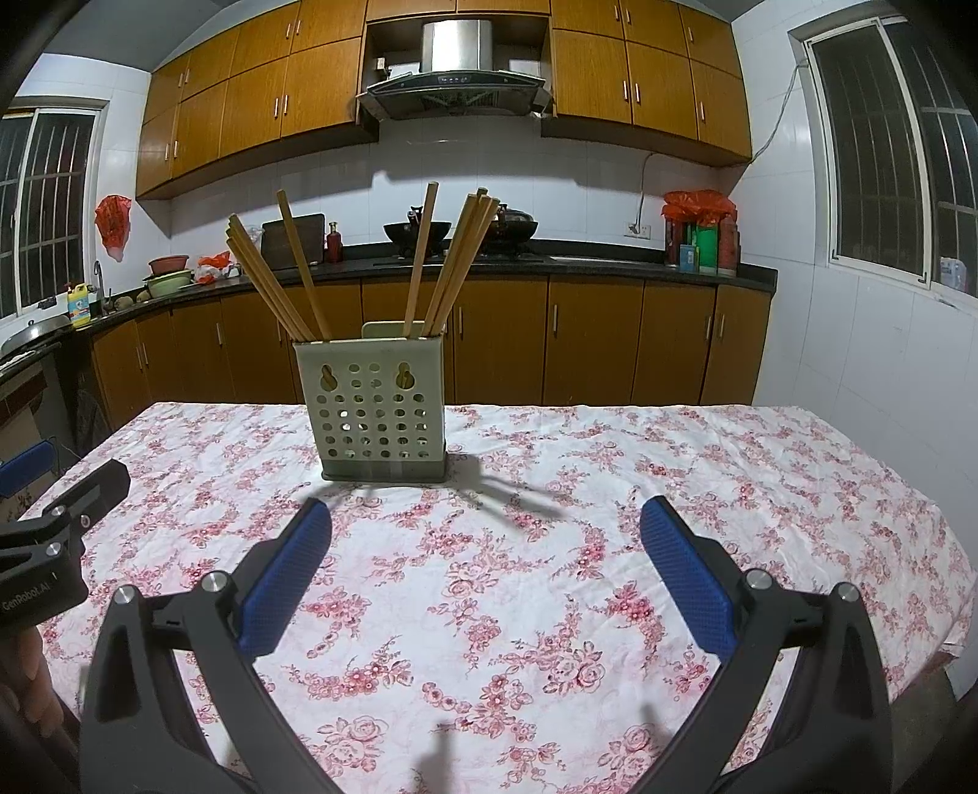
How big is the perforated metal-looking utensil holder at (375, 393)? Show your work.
Physical size ≈ 15.7 cm
Edges: (367, 323), (372, 481)
Apparent size = √((372 − 367)² + (481 − 323)²) = 158 px
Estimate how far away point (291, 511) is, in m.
0.30
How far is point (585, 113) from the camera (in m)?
1.33
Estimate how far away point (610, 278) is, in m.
1.44
